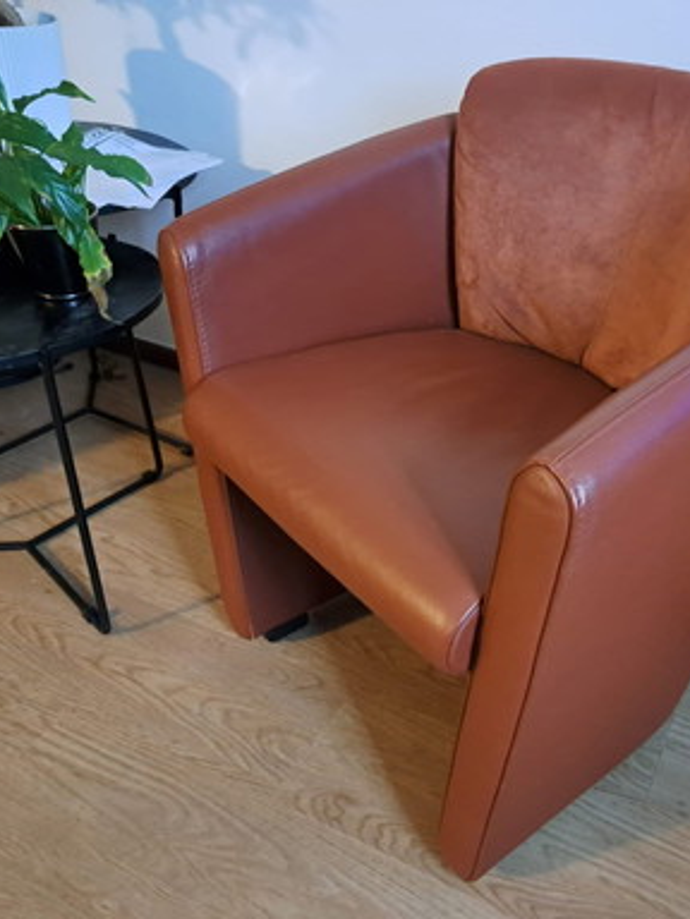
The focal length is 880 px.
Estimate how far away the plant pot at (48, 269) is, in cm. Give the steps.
Opposite edges: (33, 228), (64, 302)
Physical size: about 10.9 cm
Size in the image = sqrt((64 - 33)^2 + (302 - 228)^2) = 80 px
Depth = focal length * physical size / size in the image = 880 * 10.9 / 80 = 119.9 cm
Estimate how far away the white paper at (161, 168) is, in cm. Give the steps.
Opposite edges: (84, 134), (221, 163)
Physical size: about 22.6 cm
Size in the image = sqrt((221 - 84)^2 + (163 - 134)^2) = 140 px
Depth = focal length * physical size / size in the image = 880 * 22.6 / 140 = 142.1 cm
